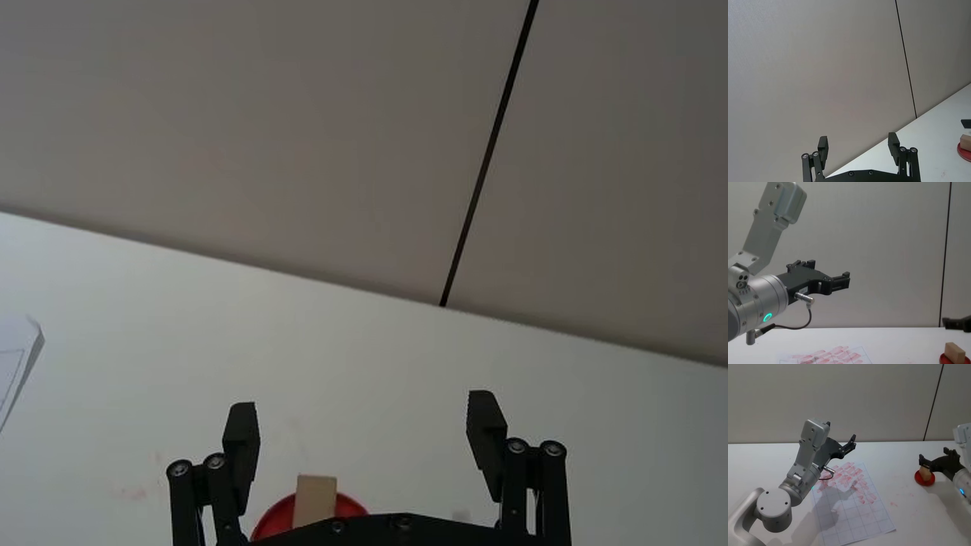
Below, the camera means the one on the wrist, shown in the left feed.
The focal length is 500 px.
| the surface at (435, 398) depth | 12.2 in |
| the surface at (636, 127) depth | 10.4 in |
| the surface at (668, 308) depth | 13.2 in |
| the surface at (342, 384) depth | 12.2 in |
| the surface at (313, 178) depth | 12.9 in |
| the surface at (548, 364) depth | 13.3 in |
